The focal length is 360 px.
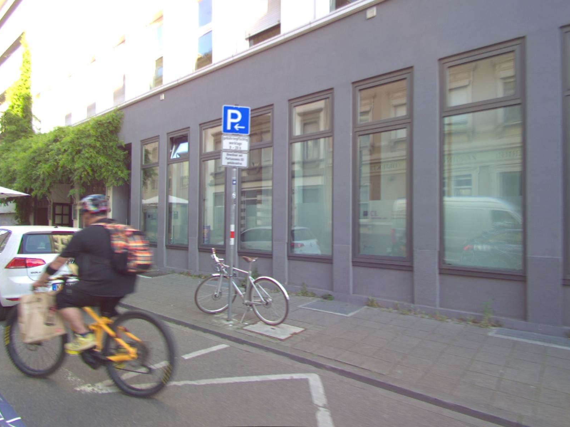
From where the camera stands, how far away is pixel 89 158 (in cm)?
1084

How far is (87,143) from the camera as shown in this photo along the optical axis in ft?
35.7

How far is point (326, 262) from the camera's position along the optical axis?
669 centimetres

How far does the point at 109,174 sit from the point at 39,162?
3450 millimetres

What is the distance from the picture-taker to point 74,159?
11114 millimetres

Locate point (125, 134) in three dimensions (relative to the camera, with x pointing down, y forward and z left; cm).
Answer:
(-250, 1131, 519)

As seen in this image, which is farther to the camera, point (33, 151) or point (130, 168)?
point (33, 151)

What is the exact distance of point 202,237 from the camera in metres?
8.94

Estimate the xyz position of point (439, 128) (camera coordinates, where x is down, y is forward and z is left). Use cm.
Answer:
(-125, 548, -232)

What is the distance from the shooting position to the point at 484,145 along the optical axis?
5.49m

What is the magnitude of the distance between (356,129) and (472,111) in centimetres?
175

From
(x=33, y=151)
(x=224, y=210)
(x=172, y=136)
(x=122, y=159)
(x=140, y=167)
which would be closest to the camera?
(x=224, y=210)

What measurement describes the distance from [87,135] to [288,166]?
7679mm

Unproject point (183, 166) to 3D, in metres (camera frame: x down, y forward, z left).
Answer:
(-1.37, 10.53, 3.05)

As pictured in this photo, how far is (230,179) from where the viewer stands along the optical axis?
824cm

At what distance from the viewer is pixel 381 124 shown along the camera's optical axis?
240 inches

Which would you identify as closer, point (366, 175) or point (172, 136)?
point (366, 175)

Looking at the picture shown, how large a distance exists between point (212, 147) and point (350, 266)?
200 inches

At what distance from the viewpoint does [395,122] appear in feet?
19.7

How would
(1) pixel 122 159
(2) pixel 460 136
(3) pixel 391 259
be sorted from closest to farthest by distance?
1. (2) pixel 460 136
2. (3) pixel 391 259
3. (1) pixel 122 159

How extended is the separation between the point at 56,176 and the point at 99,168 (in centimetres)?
238

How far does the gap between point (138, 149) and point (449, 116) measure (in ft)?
28.9

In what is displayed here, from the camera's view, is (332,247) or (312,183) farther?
(312,183)
